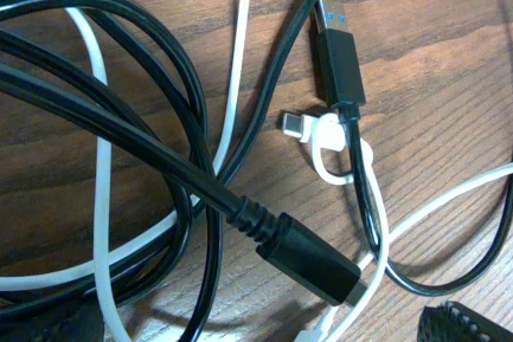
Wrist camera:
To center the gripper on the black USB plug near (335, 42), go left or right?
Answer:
Right.
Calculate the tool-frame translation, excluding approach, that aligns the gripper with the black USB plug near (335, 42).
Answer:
2.7 centimetres right / 5.9 centimetres up.
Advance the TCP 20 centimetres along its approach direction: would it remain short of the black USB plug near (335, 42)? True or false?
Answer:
False.
